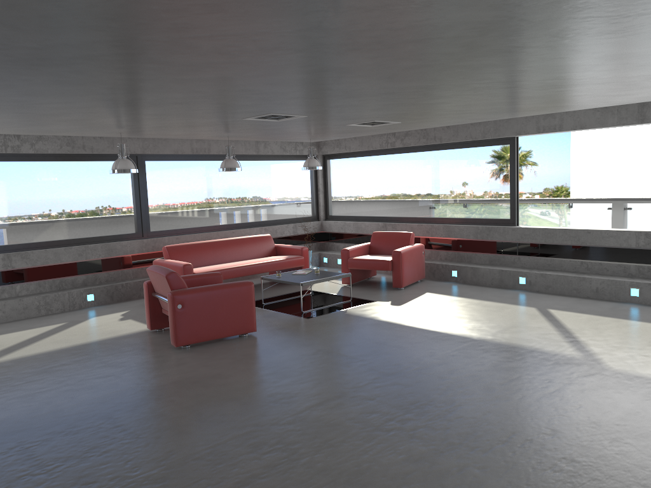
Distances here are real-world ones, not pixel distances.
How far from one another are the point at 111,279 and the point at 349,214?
5.20 m

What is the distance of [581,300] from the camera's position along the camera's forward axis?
805 cm

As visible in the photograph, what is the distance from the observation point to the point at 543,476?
342cm

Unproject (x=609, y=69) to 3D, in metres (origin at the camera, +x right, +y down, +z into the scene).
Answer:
(2.30, -1.41, 4.55)

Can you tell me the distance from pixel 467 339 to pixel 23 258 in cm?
668

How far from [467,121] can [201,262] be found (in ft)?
16.2

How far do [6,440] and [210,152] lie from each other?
23.9 ft

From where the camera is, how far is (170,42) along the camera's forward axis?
10.3 feet

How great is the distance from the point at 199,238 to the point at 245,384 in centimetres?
588

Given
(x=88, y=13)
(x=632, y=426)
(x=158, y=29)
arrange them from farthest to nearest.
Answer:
1. (x=632, y=426)
2. (x=158, y=29)
3. (x=88, y=13)

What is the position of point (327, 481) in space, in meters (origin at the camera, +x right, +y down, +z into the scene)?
(0.01, 1.46, 3.47)

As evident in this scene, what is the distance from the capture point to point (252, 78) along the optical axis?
14.1ft

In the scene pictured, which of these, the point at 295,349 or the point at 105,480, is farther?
the point at 295,349

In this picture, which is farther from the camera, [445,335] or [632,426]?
[445,335]

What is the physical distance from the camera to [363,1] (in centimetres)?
258

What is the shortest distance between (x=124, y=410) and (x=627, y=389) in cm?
421

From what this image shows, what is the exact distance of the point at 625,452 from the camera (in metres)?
3.67

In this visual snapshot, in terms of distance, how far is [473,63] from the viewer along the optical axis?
4.10m

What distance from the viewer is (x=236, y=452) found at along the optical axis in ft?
12.7

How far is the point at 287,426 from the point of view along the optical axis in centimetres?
427

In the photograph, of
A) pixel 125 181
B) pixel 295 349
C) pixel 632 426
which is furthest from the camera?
pixel 125 181

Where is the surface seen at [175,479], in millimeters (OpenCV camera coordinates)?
(-950, 1489, 3563)

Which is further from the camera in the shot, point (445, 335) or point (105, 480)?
point (445, 335)
